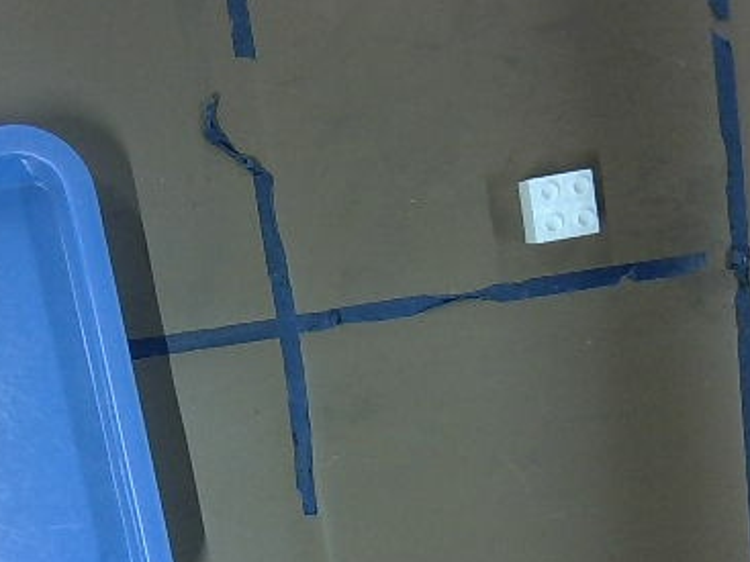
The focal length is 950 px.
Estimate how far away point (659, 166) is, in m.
0.482
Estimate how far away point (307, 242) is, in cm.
48.2
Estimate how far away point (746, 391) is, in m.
0.502
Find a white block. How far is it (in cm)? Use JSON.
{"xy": [558, 205], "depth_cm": 46.4}
